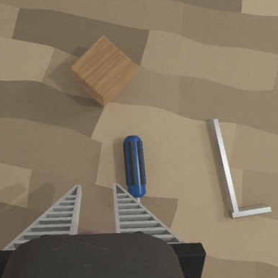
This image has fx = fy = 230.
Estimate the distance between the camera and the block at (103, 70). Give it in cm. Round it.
18cm.
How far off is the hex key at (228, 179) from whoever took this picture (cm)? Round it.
20cm.
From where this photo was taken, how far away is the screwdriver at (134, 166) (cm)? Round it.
18cm.
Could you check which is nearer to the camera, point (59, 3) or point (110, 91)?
Point (110, 91).
